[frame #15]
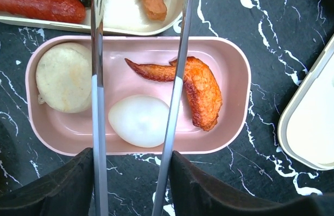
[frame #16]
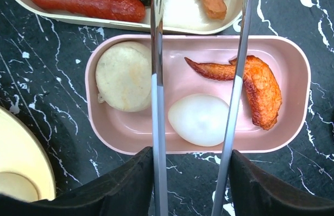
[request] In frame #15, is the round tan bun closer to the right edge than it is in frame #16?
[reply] no
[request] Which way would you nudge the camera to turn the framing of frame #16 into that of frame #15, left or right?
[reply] right
